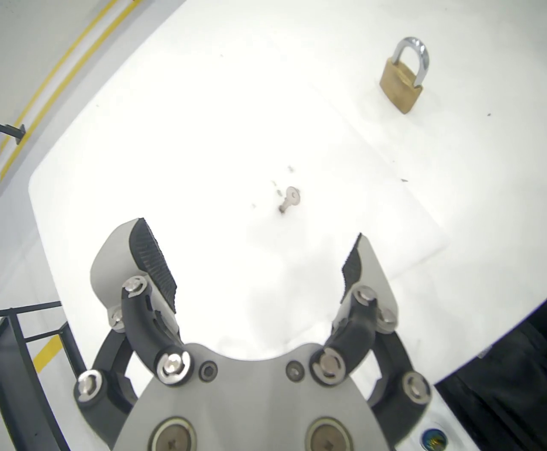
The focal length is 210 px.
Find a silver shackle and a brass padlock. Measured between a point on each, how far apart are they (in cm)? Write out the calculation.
Silver shackle: pixel (413, 42), depth ≈ 14.6 cm
Brass padlock: pixel (401, 86), depth ≈ 18.0 cm
Gap across the image ≈ 1.9 cm
Depth gap = 18.0 − 14.6 = 3.4 cm
Distance = √(gap across the image² + depth gap²) = √(1.9² + 3.4²) = 3.9 cm
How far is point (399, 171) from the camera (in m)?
0.196
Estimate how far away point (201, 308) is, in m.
0.237
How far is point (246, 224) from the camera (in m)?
0.233
